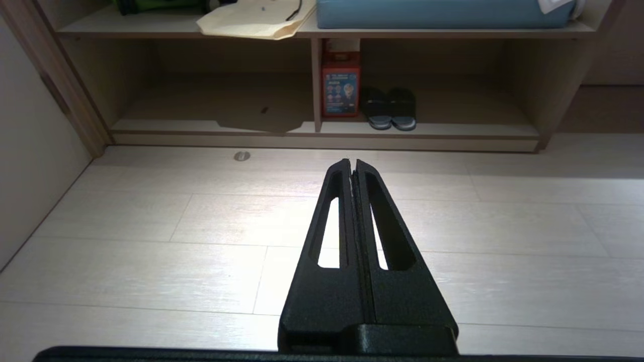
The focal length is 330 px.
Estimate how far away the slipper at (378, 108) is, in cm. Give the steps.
True span: about 10.5 cm
Endpoints: (360, 108), (389, 108)
Span in the image = 389 - 360 = 29 px
Depth = focal length * true span / span in the image = 330 * 10.5 / 29 = 119.5 cm
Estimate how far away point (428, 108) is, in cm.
129.2
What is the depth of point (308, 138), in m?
1.192
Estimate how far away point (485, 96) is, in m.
1.342
